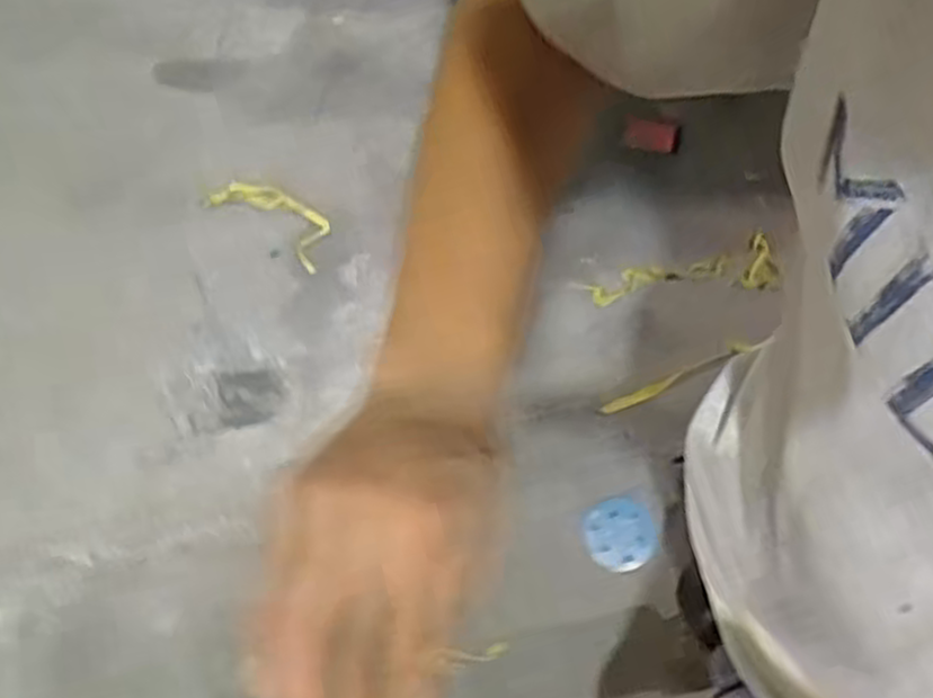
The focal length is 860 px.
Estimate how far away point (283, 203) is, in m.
1.79
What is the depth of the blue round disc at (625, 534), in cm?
143.2
